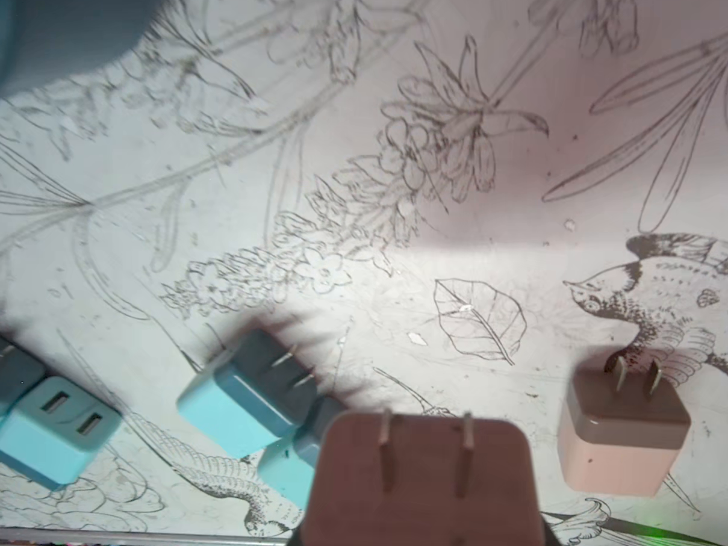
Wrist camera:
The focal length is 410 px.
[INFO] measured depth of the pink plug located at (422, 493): 7 centimetres
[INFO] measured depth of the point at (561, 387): 17 centimetres
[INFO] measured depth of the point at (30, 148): 18 centimetres
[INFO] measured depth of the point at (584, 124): 12 centimetres
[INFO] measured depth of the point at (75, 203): 18 centimetres
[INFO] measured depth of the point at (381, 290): 17 centimetres
